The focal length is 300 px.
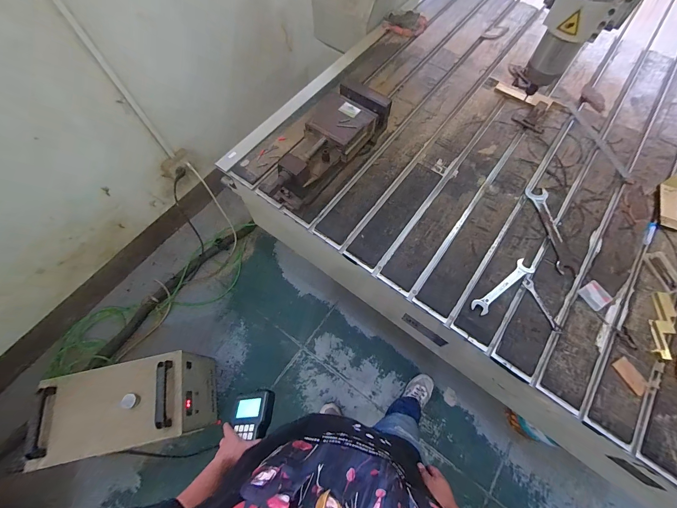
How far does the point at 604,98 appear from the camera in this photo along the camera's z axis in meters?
0.940

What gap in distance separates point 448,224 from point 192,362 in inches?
39.24

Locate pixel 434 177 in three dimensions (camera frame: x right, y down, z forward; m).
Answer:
(0.268, -0.212, 0.827)

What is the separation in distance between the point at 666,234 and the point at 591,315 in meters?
0.324

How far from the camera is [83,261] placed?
1.241 meters

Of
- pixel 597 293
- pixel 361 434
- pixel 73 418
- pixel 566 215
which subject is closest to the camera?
pixel 361 434

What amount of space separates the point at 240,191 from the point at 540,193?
90.7cm

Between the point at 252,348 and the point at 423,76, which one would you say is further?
the point at 252,348

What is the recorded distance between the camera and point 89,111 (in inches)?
39.55

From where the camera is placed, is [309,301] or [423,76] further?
[309,301]

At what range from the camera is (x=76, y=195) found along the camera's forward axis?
109.7cm

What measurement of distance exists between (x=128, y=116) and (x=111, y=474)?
1.340 metres

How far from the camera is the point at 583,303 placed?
679 millimetres

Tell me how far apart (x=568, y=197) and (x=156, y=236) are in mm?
1661

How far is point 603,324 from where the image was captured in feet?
2.164

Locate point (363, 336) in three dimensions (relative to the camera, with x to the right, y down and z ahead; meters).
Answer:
(0.118, 0.376, 1.367)

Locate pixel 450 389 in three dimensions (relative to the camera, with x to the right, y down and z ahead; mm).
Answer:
(478, 574, 1264)

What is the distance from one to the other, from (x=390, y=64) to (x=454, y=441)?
4.740 ft

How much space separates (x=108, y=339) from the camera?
1318 millimetres

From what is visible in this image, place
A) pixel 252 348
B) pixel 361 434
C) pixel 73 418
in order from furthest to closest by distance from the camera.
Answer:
1. pixel 252 348
2. pixel 73 418
3. pixel 361 434

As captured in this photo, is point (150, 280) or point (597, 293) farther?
point (150, 280)

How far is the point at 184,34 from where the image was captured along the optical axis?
1.200 metres

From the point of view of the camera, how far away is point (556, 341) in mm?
642
